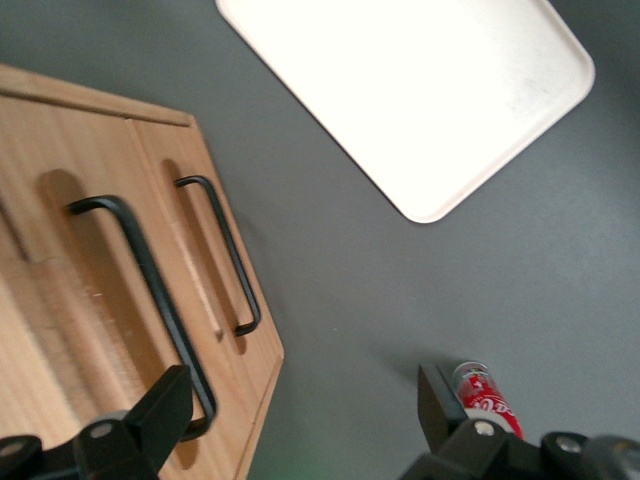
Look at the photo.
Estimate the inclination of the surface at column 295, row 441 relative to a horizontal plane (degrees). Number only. 0
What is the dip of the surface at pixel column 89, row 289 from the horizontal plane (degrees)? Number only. 88
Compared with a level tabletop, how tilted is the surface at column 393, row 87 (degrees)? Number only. 1
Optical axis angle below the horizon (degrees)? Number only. 75
